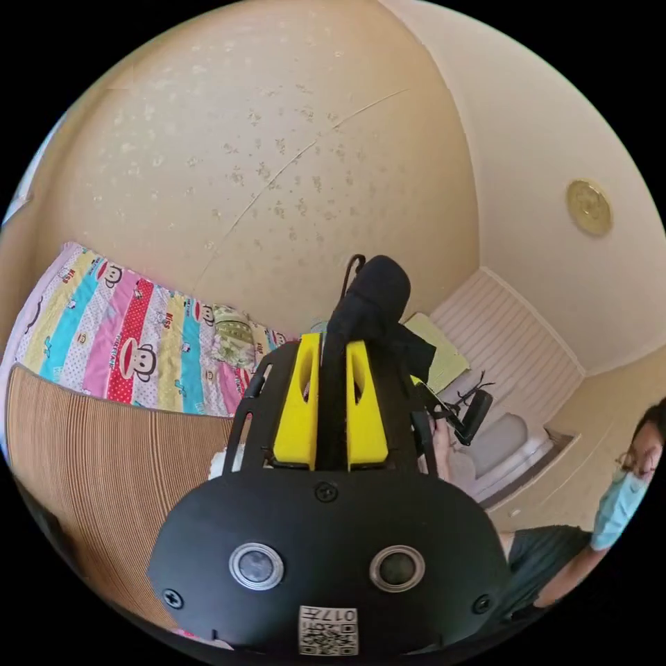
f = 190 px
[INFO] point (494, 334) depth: 2.200 m
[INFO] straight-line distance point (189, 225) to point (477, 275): 3.506 m
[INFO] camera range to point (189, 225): 0.848 m
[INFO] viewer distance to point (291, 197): 1.038 m
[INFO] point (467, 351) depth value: 2.379 m
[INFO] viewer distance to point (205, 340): 1.062 m
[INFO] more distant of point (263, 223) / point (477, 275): point (477, 275)
